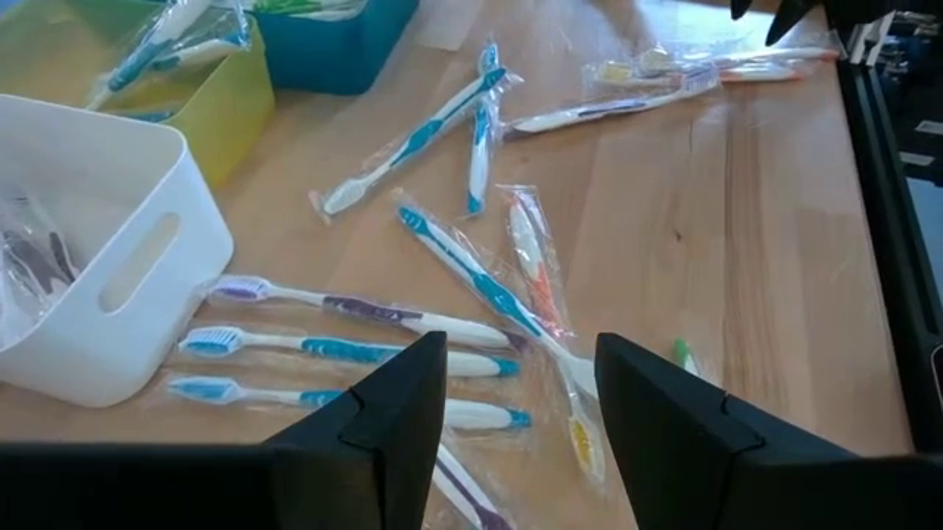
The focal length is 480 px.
Please report the up or down distance, in the wrist camera image, between the gripper's pointing line and the white plastic bin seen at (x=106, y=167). (in m) Use a full sentence.
In the gripper's own frame, the white plastic bin's up/down displacement from the approach line is 0.016 m up.
Along the tool's pointing axis, how far past the tip is the toothbrush seen at (x=237, y=287)? (in m) Use a full sentence.
The approach-axis offset between the TCP and the toothbrush seen at (x=237, y=287) is 0.161 m.
In which direction and by how much should the end effector translate sideways to align with the white plastic bin? (in m) Use a full sentence.
The arm's lateral step to align the jaws with the white plastic bin is 0.239 m to the left.
Let me know the depth of the white plastic bin. (in m) Use a full sentence.
The range from the camera to the white plastic bin is 0.291 m.
